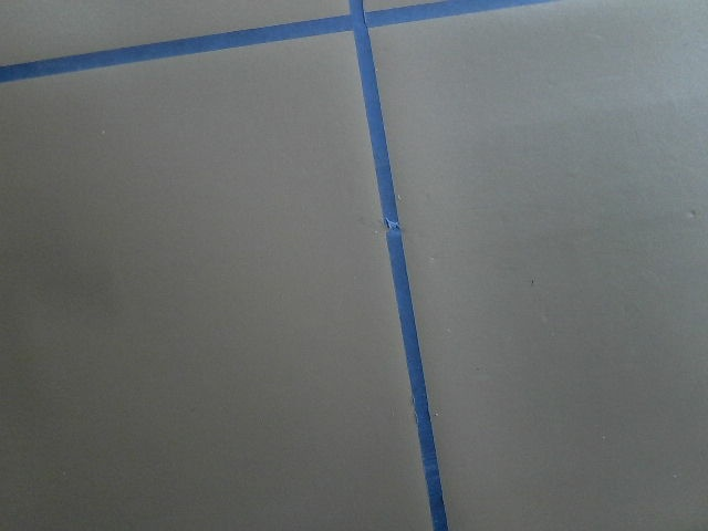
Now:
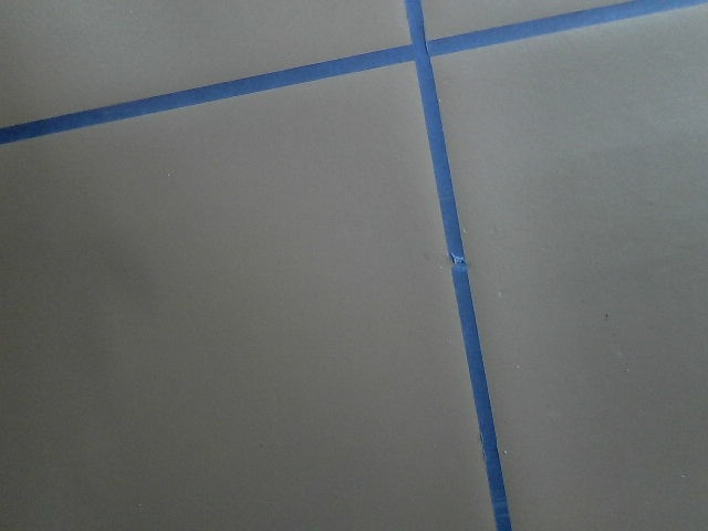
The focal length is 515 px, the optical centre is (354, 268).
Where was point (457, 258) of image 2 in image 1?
[392, 223]
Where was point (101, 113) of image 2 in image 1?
[35, 67]
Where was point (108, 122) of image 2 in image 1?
[43, 76]
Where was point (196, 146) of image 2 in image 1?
[133, 104]
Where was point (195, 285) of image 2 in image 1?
[128, 245]
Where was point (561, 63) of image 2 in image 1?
[491, 40]
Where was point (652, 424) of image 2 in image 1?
[574, 387]
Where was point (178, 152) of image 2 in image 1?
[114, 109]
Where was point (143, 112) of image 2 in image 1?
[79, 68]
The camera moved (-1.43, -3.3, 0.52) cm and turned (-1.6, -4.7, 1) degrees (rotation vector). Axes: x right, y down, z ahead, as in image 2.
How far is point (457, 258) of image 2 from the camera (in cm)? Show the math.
Match in image 1: (392, 223)
Lens distortion: small
Corrected for the turn = (392, 223) rotated by (1.6, 4.7, -1) degrees = (434, 207)
Parallax in y = 207 - 258 = -51 px
Pixels from centre = 207 - 268 = -61 px
Depth = (focal length * move down - pixels from centre * move ahead) / parallax = (515 * (-3.3) - (-61) * 0.52) / (-51) = (-1699.5 - (-31.72)) / (-51) = -1667.78 / (-51) = 32.7 cm
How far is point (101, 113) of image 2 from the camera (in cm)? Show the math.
Match in image 1: (35, 67)
Lens distortion: small
Corrected for the turn = (35, 67) rotated by (1.6, 4.7, -1) degrees = (84, 65)
Parallax in y = 65 - 113 = -48 px
Pixels from centre = 65 - 268 = -203 px
Depth = (focal length * move down - pixels from centre * move ahead) / parallax = (515 * (-3.3) - (-203) * 0.52) / (-48) = (-1699.5 - (-105.56)) / (-48) = -1593.94 / (-48) = 33.2 cm
